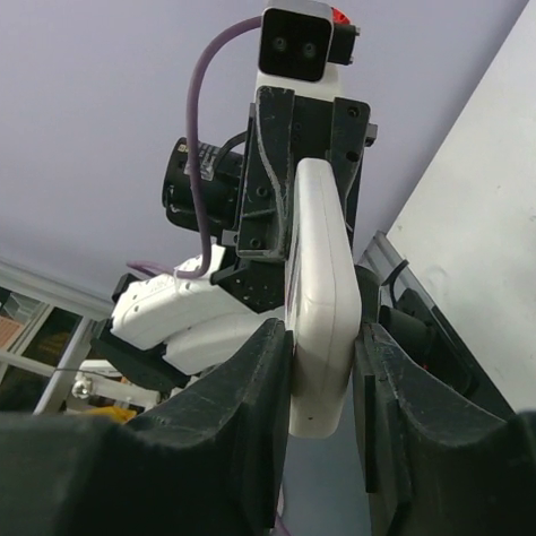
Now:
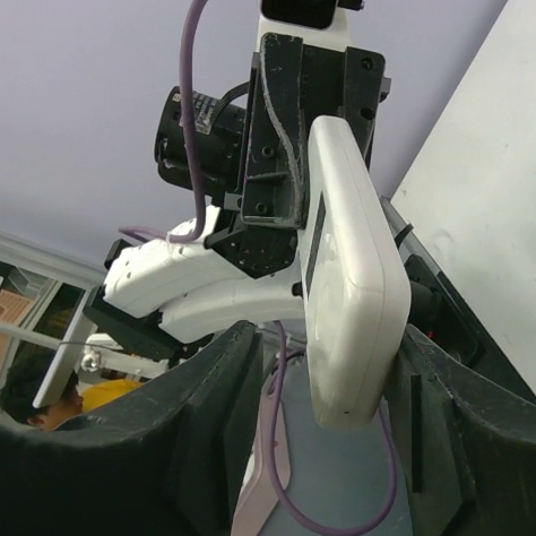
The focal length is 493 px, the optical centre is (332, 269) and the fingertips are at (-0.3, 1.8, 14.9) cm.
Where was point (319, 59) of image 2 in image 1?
[309, 108]
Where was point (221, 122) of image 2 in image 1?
[222, 168]
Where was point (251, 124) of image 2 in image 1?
[247, 168]
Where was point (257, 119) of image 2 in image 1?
[252, 162]
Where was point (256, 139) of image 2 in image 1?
[251, 181]
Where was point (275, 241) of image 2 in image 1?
[276, 278]
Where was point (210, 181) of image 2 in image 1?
[214, 223]
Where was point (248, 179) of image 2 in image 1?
[243, 216]
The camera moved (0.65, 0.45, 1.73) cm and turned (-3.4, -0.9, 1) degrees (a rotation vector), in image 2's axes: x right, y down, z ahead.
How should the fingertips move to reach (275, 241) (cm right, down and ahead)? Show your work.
Match in image 1: (276, 278)
Lens distortion: small
Without the rotation = (276, 278) rotated by (3.4, 0.9, -1) degrees = (284, 250)
Parallax in x = 284 - 275 = 9 px, too small to triangulate
Depth: about 39.6 cm
Right of the camera = (x - centre x) * depth / focal length = (275 - 332) * 39.6 / 493 = -4.6 cm
Down from the camera = (y - centre y) * depth / focal length = (241 - 269) * 39.6 / 493 = -2.2 cm
From the fingertips = (right, down, depth) - fingertips = (-4.6, -2.2, 39.6) - (-0.3, 1.8, 14.9) = (-4.3, -4.0, 24.7) cm
Would the fingertips close on that exact spot? no
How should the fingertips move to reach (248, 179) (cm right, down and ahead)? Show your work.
Match in image 1: (243, 216)
Lens distortion: small
Without the rotation = (243, 216) rotated by (3.4, 0.9, -1) degrees = (249, 188)
Parallax in y = 188 - 179 = 9 px, too small to triangulate
Depth: about 26.2 cm
Right of the camera = (x - centre x) * depth / focal length = (248 - 332) * 26.2 / 493 = -4.5 cm
Down from the camera = (y - centre y) * depth / focal length = (179 - 269) * 26.2 / 493 = -4.8 cm
From the fingertips = (right, down, depth) - fingertips = (-4.5, -4.8, 26.2) - (-0.3, 1.8, 14.9) = (-4.2, -6.6, 11.3) cm
Would the fingertips close on that exact spot? no
